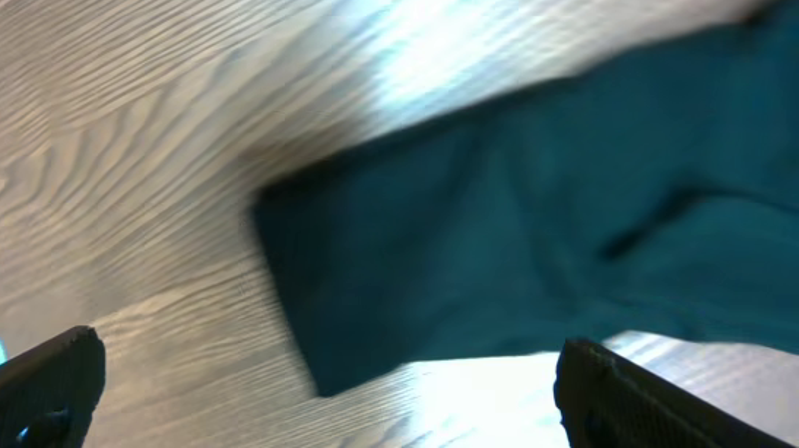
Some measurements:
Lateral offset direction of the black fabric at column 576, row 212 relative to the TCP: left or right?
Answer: Right, as far as I can tell.
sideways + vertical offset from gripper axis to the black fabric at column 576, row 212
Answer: Go 15.6cm to the right and 7.5cm down.
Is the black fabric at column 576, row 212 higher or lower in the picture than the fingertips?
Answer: In the picture, the black fabric at column 576, row 212 appears higher than the fingertips.
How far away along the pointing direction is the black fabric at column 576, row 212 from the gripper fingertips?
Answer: Still 19.4cm.
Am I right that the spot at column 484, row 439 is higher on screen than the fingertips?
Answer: No.
